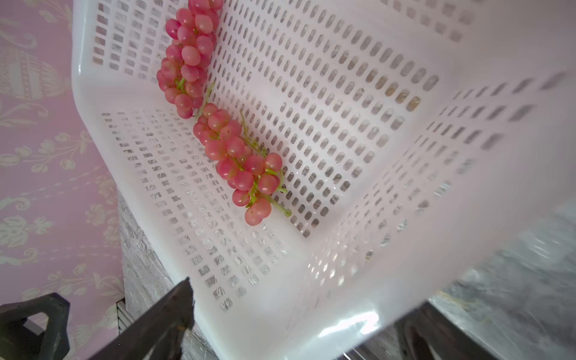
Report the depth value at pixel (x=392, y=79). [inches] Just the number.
6.3
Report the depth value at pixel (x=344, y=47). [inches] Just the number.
6.8
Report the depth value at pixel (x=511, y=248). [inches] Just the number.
5.4
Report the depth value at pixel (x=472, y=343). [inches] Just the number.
2.5
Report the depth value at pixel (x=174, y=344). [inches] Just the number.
3.3
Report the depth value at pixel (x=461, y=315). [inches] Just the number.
6.1
